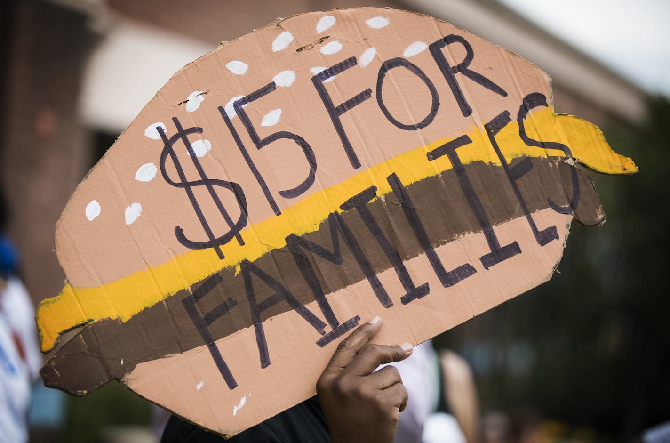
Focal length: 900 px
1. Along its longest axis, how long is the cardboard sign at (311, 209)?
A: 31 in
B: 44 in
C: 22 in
C
